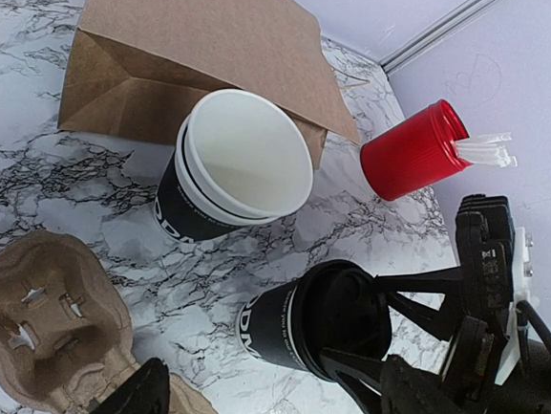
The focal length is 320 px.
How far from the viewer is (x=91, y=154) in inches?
9.91

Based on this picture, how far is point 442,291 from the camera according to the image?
19.8 centimetres

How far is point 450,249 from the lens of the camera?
0.601m

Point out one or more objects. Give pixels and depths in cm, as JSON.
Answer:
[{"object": "paper bag", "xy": [200, 49], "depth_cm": 22.4}, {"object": "red tube", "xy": [413, 149], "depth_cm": 42.1}]

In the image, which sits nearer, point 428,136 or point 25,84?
point 25,84

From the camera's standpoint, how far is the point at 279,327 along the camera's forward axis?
0.209m

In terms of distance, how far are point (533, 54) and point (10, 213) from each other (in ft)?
2.865

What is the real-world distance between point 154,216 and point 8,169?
0.454 ft

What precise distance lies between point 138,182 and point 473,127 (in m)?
0.680

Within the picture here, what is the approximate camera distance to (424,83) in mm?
699

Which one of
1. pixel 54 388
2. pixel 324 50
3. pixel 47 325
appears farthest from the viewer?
pixel 324 50

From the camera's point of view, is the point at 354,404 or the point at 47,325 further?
the point at 354,404

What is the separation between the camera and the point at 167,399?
90mm

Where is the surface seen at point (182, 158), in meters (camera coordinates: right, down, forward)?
(-0.054, -0.028, 0.182)

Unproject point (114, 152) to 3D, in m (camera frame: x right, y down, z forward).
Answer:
(-0.147, -0.050, 0.266)

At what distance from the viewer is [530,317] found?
4.05 inches

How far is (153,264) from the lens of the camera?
256 mm

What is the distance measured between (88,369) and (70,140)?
0.192 m
